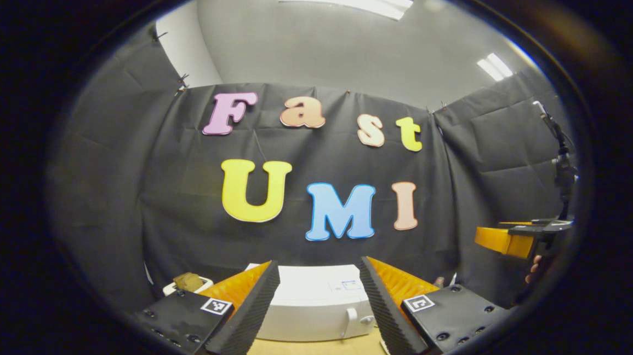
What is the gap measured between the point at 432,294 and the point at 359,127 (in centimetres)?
100.4

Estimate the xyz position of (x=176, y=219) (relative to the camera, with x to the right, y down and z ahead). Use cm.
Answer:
(-67.4, 21.8, 61.7)

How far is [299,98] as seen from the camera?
3.058ft

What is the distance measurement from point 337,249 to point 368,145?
646mm

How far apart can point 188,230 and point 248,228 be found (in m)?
0.31

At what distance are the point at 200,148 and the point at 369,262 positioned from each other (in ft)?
3.06

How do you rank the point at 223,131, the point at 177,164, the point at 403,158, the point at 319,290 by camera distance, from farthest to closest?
the point at 403,158 > the point at 223,131 > the point at 177,164 > the point at 319,290

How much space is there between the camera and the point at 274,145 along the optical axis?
83.8 centimetres

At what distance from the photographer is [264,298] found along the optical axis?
0.09 metres

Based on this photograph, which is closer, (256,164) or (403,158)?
(256,164)

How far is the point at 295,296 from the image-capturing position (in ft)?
1.16

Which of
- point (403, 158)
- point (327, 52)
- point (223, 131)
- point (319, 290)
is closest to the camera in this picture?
point (319, 290)

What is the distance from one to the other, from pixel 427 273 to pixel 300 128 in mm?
1242

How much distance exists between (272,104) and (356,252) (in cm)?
101.6

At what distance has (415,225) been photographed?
86.3cm

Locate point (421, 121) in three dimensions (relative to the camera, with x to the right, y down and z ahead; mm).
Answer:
(794, -496, 1100)

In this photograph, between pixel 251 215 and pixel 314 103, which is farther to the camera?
pixel 314 103

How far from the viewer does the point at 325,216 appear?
79.2cm

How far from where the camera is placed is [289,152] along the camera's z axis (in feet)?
2.77

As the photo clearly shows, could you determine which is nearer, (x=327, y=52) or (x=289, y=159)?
(x=289, y=159)

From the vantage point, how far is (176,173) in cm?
67.8

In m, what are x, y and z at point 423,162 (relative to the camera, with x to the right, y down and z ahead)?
(0.706, -0.117, 0.997)

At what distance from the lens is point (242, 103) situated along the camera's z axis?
875 millimetres
